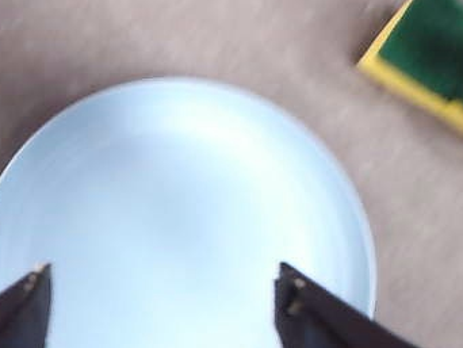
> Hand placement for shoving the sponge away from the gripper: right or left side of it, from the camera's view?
left
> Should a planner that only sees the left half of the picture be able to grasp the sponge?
no
